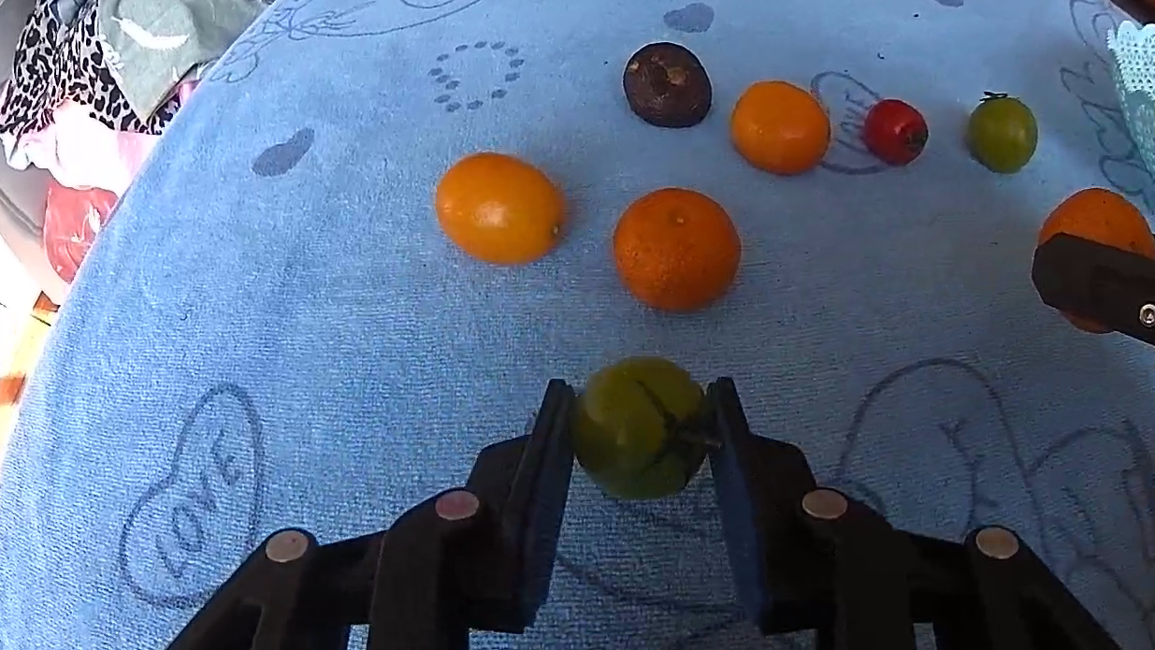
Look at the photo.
true distance the red tomato @ <892, 127> to the dark brown round fruit @ <670, 89>	9.7 centimetres.
width of the dark brown round fruit @ <670, 89> in scene	3.9 centimetres.
the red tomato @ <892, 127> depth value	22.5 centimetres.
gripper opening for the orange @ <674, 237>	3.8 centimetres.
the orange @ <674, 237> to the green tomato @ <638, 414> straight line	7.3 centimetres.
farther target (the orange @ <674, 237>, the dark brown round fruit @ <670, 89>)	The dark brown round fruit.
